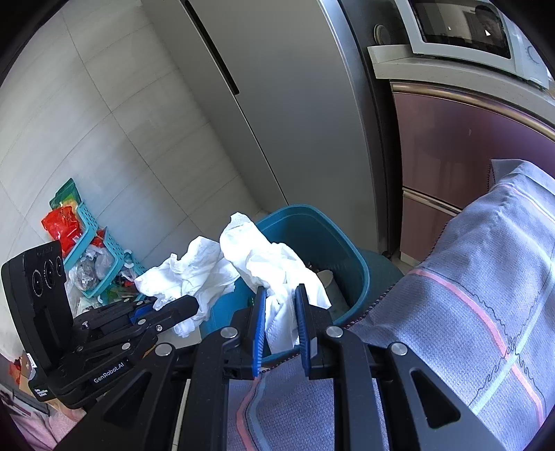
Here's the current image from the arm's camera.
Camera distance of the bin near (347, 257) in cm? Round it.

23 cm

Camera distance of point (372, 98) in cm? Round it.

39 cm

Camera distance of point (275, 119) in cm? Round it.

63 cm

